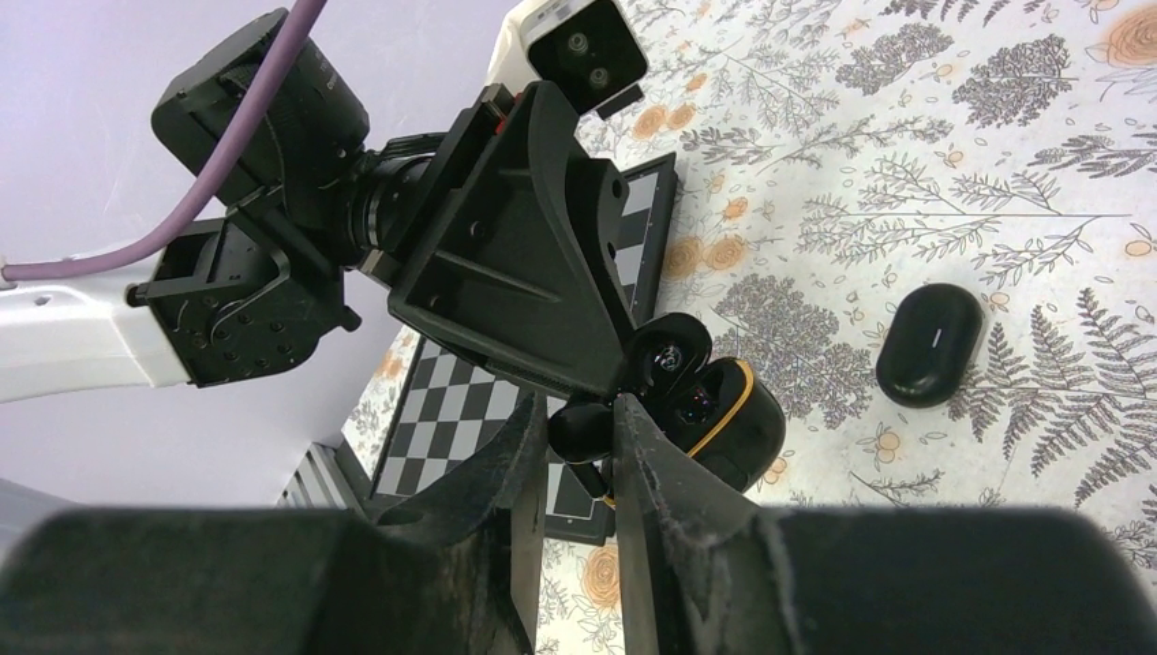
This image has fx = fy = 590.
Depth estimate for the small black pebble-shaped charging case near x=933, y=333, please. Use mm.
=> 290 millimeters
